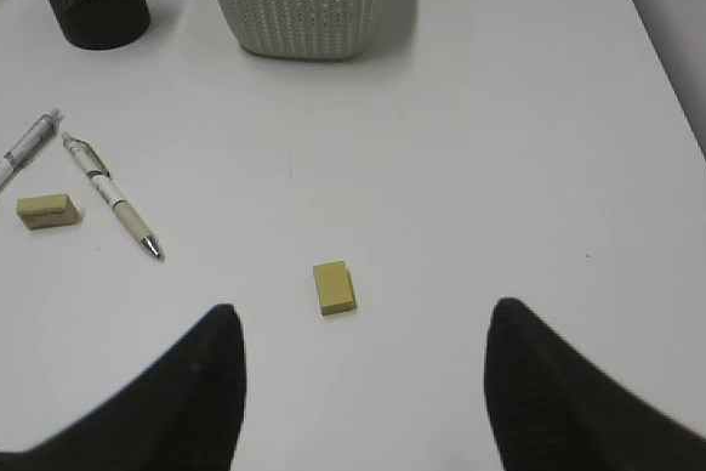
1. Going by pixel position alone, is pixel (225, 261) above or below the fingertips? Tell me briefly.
In the photo, pixel (225, 261) is above the fingertips.
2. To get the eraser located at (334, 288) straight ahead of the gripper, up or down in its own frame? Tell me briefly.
You'd move down.
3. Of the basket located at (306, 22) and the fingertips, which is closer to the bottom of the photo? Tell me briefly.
The fingertips are nearer the bottom of the photo than the basket located at (306, 22).
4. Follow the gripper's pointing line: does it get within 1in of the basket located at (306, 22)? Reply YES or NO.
NO
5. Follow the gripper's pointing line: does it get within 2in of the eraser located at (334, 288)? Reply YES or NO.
NO
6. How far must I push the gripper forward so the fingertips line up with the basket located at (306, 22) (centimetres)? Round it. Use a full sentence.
The gripper's remaining advance to be level with the basket located at (306, 22) is 41cm.
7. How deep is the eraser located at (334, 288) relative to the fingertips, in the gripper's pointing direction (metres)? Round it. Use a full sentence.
The remaining forward travel before the fingers are even with the eraser located at (334, 288) is 0.23m.
